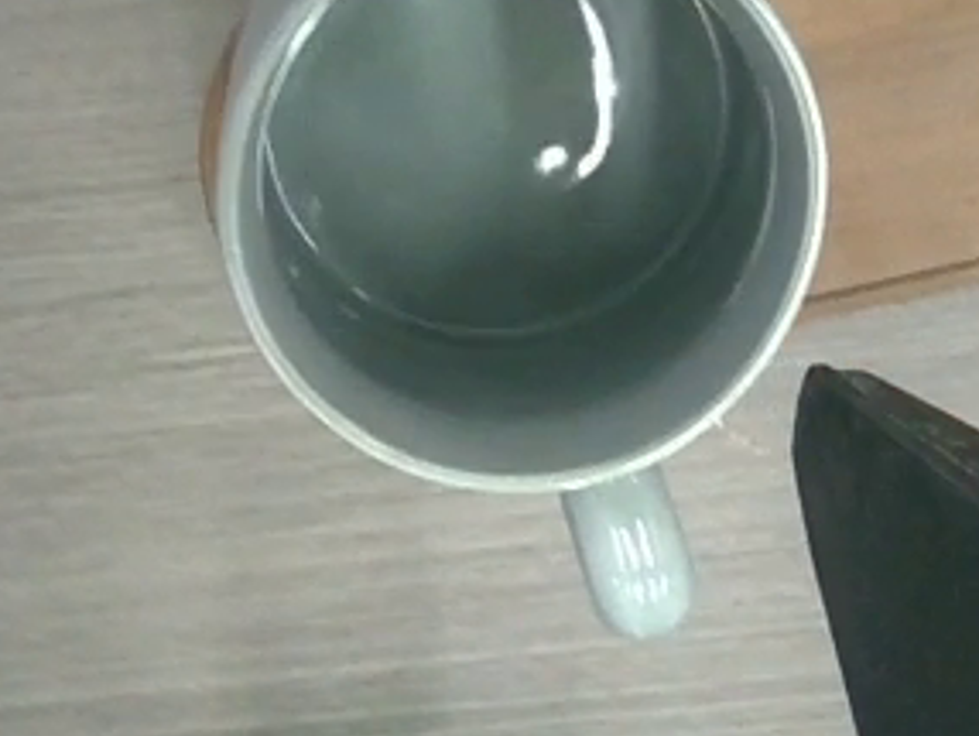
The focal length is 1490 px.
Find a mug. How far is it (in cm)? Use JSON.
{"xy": [522, 159], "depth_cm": 30.5}
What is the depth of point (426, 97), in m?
0.29
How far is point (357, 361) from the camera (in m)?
0.25
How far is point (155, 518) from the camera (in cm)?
35.0
